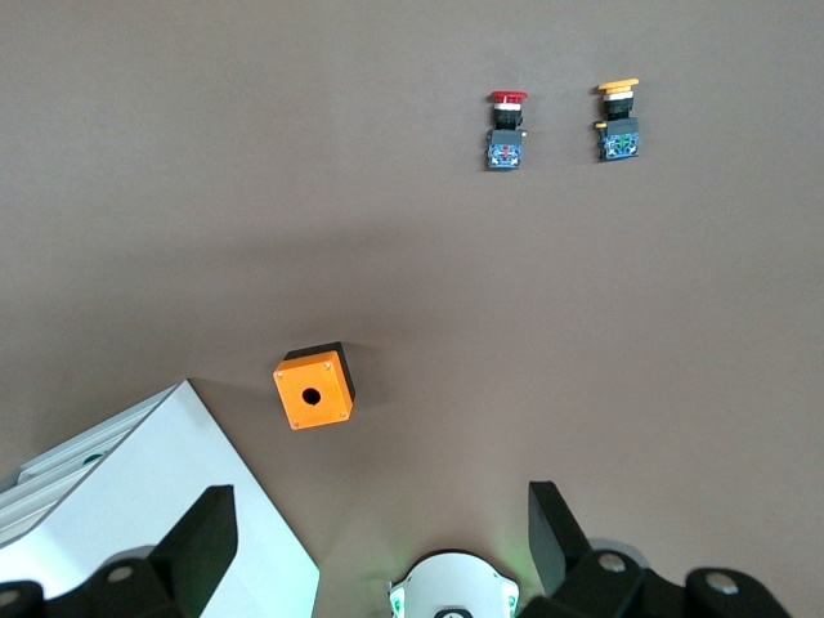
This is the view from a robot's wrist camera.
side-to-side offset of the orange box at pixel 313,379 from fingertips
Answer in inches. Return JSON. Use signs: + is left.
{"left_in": 4.0}

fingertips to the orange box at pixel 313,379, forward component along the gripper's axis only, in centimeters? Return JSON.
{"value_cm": 40.5}

